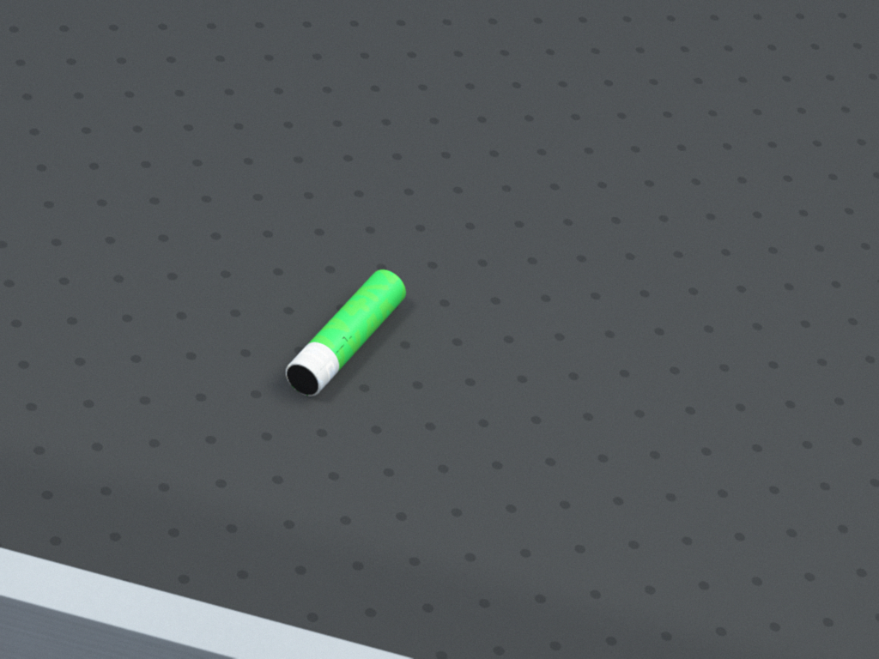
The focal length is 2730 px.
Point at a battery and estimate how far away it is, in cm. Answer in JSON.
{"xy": [345, 333], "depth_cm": 70.2}
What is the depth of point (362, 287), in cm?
71.7
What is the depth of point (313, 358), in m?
0.69
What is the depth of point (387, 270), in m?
0.72
